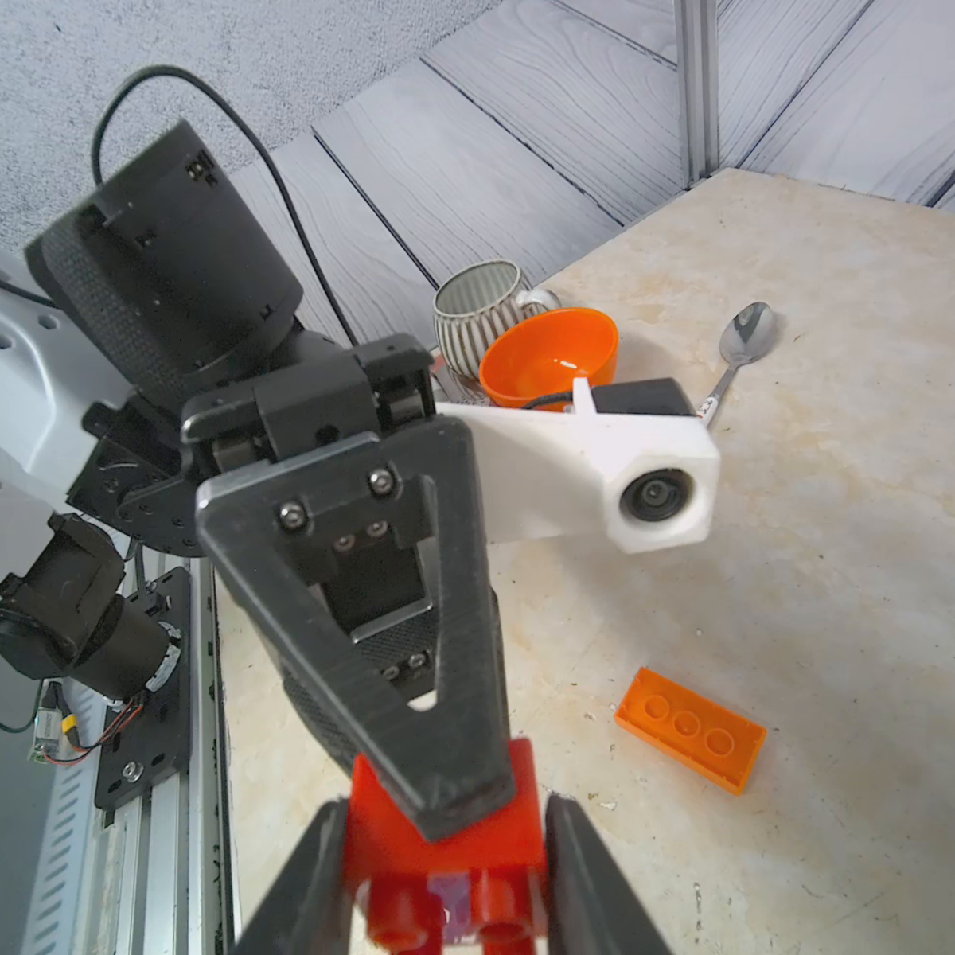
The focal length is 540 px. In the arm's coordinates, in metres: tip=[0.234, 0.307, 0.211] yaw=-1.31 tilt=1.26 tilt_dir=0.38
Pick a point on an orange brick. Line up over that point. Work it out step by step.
Orange brick: at (679, 721)
Spot straight below the gripper: (457, 812)
Error right in the picture ≈ 0.048 m
Error up in the picture ≈ 0.086 m
Picture right, in the arm's axes = (cos(yaw), sin(yaw)) = (cos(-1.31), sin(-1.31)) = (0.258, -0.966)
Picture up, in the arm's axes = (-sin(yaw), cos(yaw)) = (0.966, 0.258)
Move = error right × picture right + error up × picture up = 0.048 × (0.258, -0.966) + 0.086 × (0.966, 0.258) = (0.095, -0.024) m
New position = tip + move = (0.234, 0.307) + (0.095, -0.024) = (0.329, 0.283) m
Length of the move = √(0.095² + (-0.024)²) = 0.098 m
Lined up before the move (within 0.02 m)? 0.098 ≥ 0.02, so no
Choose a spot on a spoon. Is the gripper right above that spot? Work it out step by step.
Spoon: at (747, 336)
Spot straight below the gripper: (457, 812)
Error right in the picture ≈ 0.171 m
Error up in the picture ≈ 0.348 m
Picture right, in the arm's axes = (cos(yaw), sin(yaw)) = (cos(-1.31), sin(-1.31)) = (0.258, -0.966)
Picture up, in the arm's axes = (-sin(yaw), cos(yaw)) = (0.966, 0.258)
Move = error right × picture right + error up × picture up = 0.171 × (0.258, -0.966) + 0.348 × (0.966, 0.258) = (0.380, -0.075) m
New position = tip + move = (0.234, 0.307) + (0.380, -0.075) = (0.614, 0.232) m
Length of the move = √(0.380² + (-0.075)²) = 0.387 m
Lined up (within 0.02 m)? 0.387 ≥ 0.02, so no
